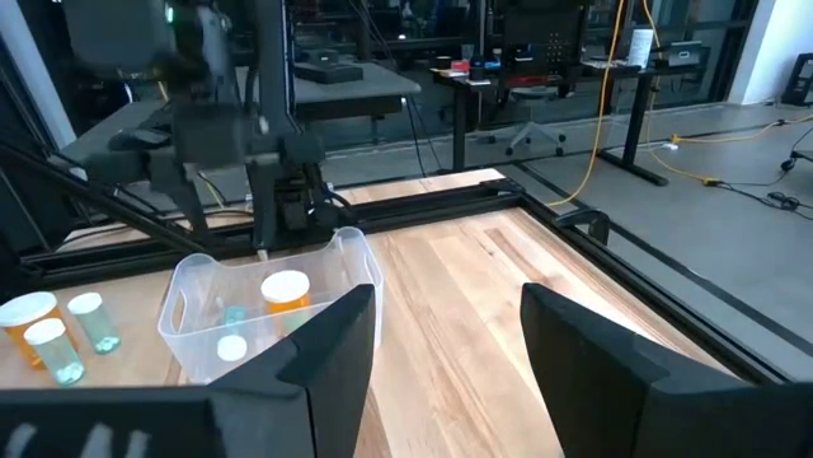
[request] Pushing the smaller whitish bottle @ column 85, row 309 over toward the white cap @ column 286, row 285: right or left, camera view?
[reply] right
[request] To measure how far the white cap @ column 286, row 285 is from the gripper, holding the tape's zero end at the white cap @ column 286, row 285, which way would the tape run as seen from the camera, left or right?
[reply] right
[request] To get farther from the smaller whitish bottle @ column 85, row 309, which way should the gripper slide sideways in the camera's view, right or left?
[reply] right
